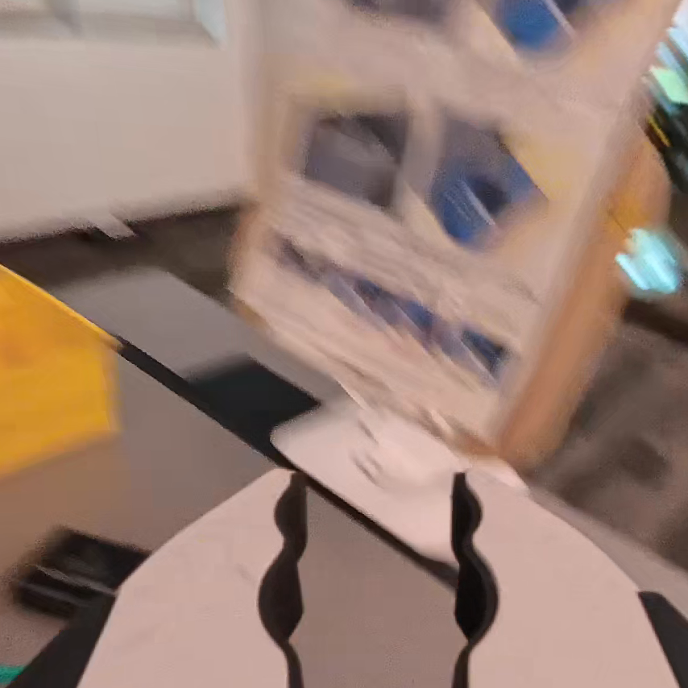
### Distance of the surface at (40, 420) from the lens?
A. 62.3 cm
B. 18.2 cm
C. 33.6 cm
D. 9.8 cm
A

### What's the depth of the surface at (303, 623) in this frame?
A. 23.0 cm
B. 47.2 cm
B

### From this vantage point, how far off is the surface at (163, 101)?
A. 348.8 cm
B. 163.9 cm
A

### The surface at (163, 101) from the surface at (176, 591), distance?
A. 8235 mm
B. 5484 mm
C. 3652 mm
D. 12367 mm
C

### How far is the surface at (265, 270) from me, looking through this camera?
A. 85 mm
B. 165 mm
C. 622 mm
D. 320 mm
C

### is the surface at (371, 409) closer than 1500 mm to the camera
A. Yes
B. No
A

